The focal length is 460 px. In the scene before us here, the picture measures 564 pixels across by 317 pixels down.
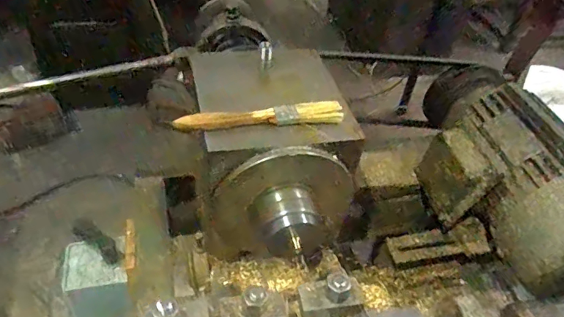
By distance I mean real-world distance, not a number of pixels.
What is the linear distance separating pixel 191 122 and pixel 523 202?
40.2cm

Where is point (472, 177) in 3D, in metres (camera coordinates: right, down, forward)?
(0.232, 0.023, 0.557)

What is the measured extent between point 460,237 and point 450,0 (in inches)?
70.87

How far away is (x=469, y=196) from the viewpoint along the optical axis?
0.57m

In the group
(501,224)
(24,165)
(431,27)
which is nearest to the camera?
(501,224)

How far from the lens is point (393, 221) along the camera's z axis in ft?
2.37

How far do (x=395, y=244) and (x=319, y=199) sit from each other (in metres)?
0.13

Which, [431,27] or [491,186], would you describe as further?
[431,27]

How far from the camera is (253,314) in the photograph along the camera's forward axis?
0.36m

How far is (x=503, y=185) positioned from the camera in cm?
57.6

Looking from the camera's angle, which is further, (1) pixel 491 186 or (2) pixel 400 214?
(2) pixel 400 214

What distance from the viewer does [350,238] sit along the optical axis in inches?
28.97

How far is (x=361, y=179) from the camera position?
665 millimetres

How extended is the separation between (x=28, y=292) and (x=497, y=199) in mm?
1315

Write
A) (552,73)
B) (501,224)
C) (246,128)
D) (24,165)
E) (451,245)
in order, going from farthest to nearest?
(24,165) → (552,73) → (451,245) → (501,224) → (246,128)

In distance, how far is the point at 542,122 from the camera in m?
0.60

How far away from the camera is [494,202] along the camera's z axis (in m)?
0.59

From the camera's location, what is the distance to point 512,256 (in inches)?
21.56

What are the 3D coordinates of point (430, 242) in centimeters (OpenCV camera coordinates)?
(21.1, 11.9, 64.8)

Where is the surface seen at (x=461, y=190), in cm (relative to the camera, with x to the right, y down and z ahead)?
(22.4, 4.0, 57.0)

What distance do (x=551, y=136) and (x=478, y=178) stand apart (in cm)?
11.8

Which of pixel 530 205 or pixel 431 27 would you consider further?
pixel 431 27

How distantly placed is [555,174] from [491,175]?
0.237ft
